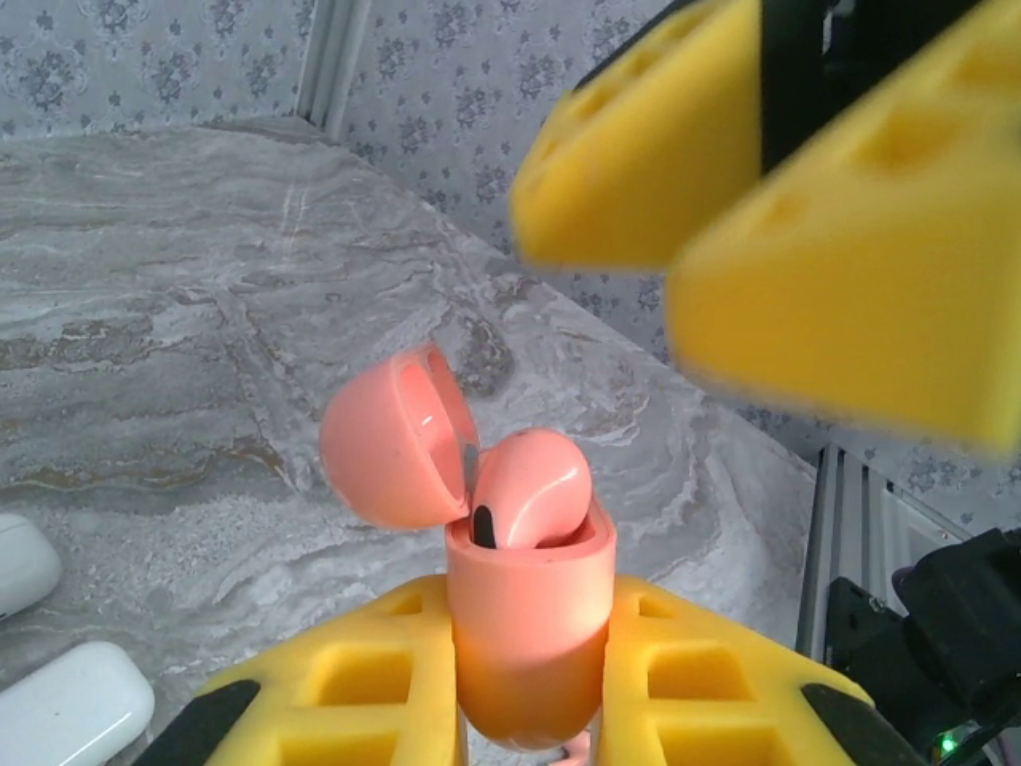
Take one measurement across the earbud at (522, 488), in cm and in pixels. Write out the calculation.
Physical size ≈ 1.5 cm
Edge pixels: (474, 488), (591, 488)
Apparent size = 591 - 474 = 117 px
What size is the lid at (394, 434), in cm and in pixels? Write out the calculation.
Physical size ≈ 2.0 cm
Edge pixels: (368, 368), (431, 526)
Apparent size = √((431 - 368)² + (526 - 368)²) = 170 px
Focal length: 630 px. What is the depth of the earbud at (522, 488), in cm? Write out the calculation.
Distance from the camera = focal length × physical size / apparent size = 630 × 1.5 / 117 = 8.1 cm
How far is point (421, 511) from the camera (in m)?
0.071
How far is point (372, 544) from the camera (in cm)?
35.8
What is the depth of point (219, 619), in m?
0.295
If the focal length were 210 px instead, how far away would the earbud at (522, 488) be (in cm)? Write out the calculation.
Distance from the camera = focal length × physical size / apparent size = 210 × 1.5 / 117 = 2.7 cm
